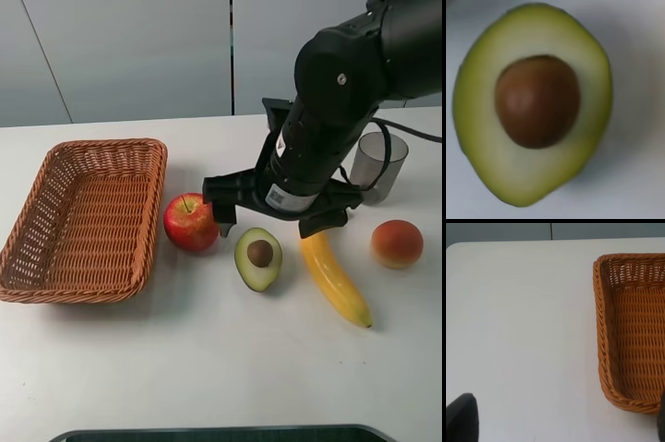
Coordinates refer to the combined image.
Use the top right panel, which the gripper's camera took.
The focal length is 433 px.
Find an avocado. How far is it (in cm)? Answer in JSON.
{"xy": [535, 106], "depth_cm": 16.2}
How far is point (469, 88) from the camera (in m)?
0.18
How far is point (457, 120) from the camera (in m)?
0.18
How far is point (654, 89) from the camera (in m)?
0.21
